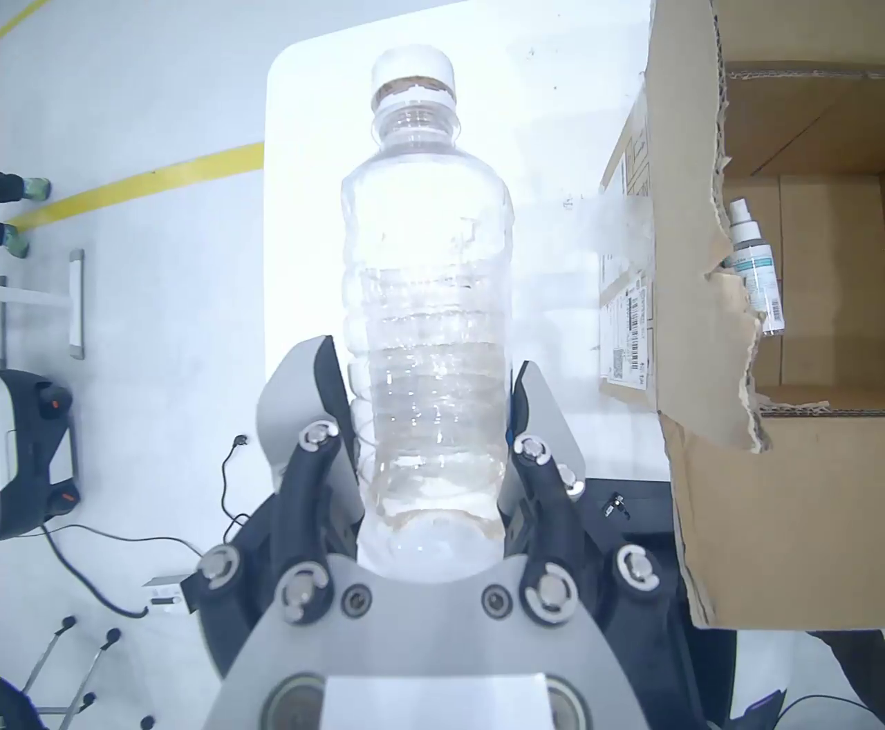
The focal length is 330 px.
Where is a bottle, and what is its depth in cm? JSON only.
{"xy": [429, 213], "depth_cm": 9.5}
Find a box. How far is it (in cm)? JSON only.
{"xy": [763, 102], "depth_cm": 22.2}
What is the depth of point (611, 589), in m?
0.066
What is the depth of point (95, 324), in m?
1.310
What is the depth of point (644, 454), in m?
0.359
